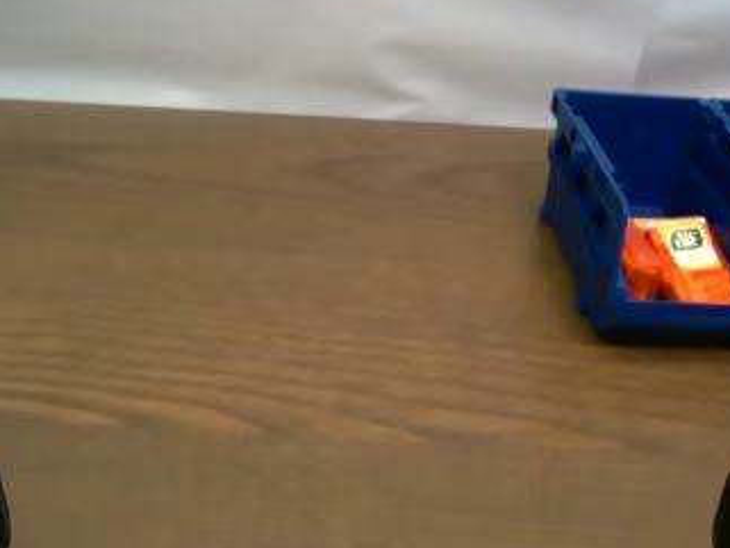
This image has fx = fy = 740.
Prompt: Distance from the jaw tips to the orange candy @ (681, 260) along the approach axis, in centimetres? Roughly is fine.
Response: ~29 centimeters

Prompt: How far apart sideways are the gripper tips and the orange candy @ (681, 260), and in what direction, in centimetres? Roughly is fine.
Response: 16 centimeters right

